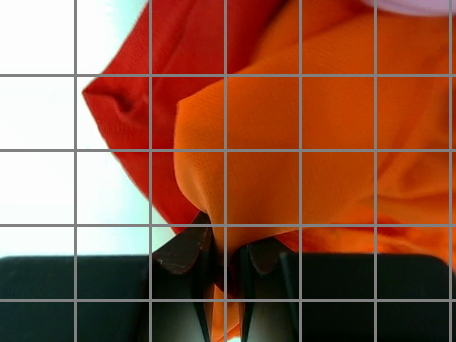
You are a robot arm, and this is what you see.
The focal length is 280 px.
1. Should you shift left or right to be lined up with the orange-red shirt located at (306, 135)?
Right
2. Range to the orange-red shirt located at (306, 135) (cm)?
11.3cm
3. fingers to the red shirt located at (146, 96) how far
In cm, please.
6.9cm
